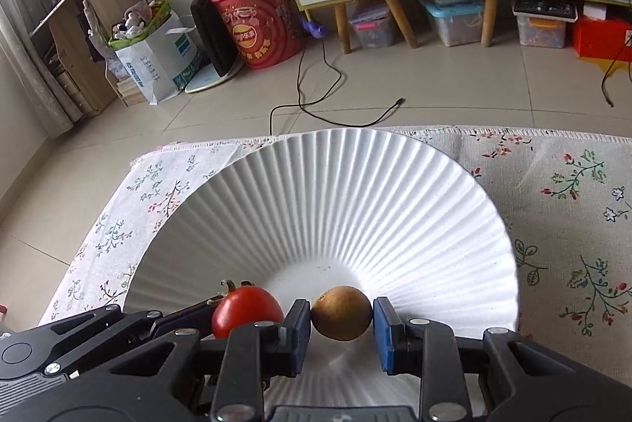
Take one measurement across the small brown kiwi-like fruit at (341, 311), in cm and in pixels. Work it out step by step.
True span ≈ 2.2 cm
Opposite edges: (341, 285), (341, 341)
Apparent span = 341 - 285 = 56 px
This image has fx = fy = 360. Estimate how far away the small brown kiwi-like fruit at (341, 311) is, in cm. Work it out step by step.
Depth = focal length * true span / apparent span = 360 * 2.2 / 56 = 14.1 cm
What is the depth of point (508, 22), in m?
0.863
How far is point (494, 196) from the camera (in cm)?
20.1
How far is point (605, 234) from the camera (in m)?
0.164
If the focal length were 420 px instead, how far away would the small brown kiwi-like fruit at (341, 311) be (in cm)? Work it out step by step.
Depth = focal length * true span / apparent span = 420 * 2.2 / 56 = 16.5 cm
